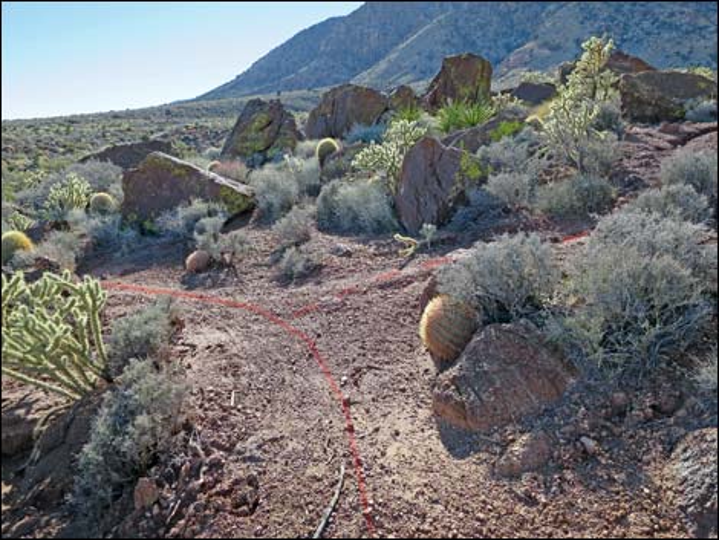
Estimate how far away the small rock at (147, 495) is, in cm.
409.0
